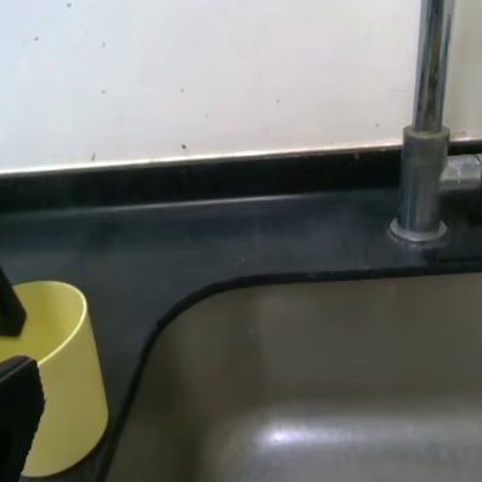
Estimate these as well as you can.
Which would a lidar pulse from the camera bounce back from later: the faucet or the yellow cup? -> the faucet
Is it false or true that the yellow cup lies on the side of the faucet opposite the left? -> false
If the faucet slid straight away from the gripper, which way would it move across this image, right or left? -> right
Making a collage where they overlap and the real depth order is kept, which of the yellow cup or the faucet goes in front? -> the yellow cup
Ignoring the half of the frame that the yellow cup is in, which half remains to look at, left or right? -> right
